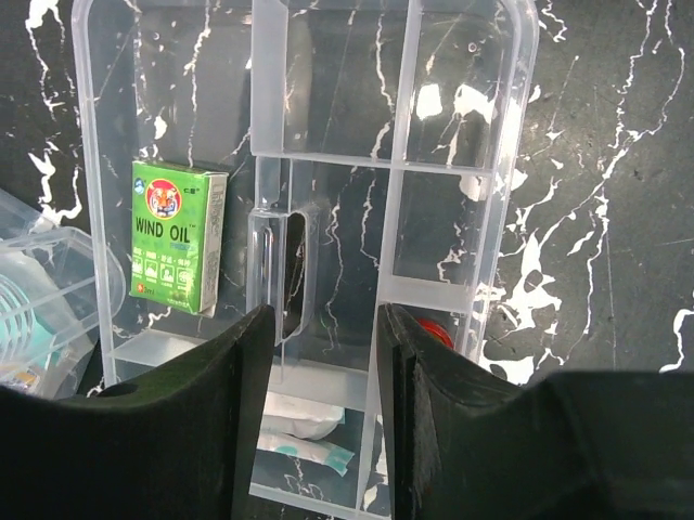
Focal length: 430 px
Question: Could you tell me how long the green Wind Oil carton is in the real world?
A) 14 cm
B) 9 cm
C) 6 cm
Answer: C

Question: Guess how far the green Wind Oil carton is from the lens.
A) 23 cm
B) 12 cm
C) 16 cm
Answer: C

Question: What's the actual width across the green Wind Oil carton?
A) 2 cm
B) 4 cm
Answer: B

